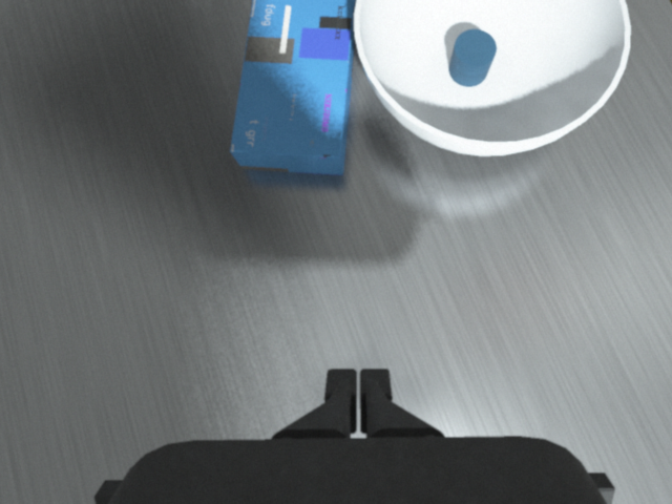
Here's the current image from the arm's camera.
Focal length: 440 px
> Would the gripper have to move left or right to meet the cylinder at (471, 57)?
right
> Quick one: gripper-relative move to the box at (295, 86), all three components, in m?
left by 0.039, up by 0.104, forward by 0.168
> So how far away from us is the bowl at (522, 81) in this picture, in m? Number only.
0.307
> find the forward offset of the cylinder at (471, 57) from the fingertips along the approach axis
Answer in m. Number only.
0.176
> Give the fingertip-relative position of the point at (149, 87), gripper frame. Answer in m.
left by 0.146, up by 0.104, forward by 0.206
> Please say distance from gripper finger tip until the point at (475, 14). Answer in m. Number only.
0.278
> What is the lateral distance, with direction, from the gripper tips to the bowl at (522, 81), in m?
right by 0.114
